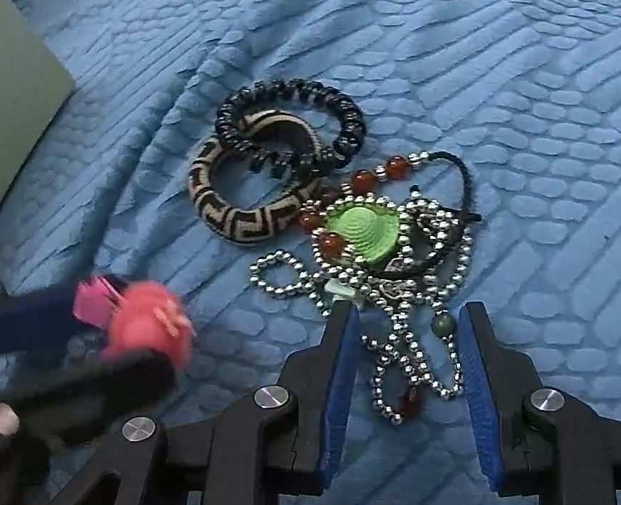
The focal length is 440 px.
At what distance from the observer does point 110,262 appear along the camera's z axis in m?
0.157

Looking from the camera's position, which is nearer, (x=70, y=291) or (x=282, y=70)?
(x=70, y=291)

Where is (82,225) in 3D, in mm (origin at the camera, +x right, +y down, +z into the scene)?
(-88, -8, 153)

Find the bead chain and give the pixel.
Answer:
[407,360]

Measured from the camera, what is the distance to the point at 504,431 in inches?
2.84

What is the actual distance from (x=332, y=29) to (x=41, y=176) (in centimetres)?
17.0

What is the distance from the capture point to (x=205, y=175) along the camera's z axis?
0.493 ft

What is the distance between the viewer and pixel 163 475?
0.236 ft

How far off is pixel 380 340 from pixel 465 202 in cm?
5.2

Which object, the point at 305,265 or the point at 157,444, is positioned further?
the point at 305,265

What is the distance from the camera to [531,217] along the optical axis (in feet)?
0.431

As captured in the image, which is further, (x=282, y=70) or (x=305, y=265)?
(x=282, y=70)

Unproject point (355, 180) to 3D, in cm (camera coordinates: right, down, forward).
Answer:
(1.5, -2.4, 14.4)

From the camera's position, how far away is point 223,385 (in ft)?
0.451

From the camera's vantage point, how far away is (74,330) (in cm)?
12.7

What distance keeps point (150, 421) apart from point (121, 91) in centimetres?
18.7

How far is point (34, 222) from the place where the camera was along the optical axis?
7.63 inches

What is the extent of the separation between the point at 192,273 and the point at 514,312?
108 mm
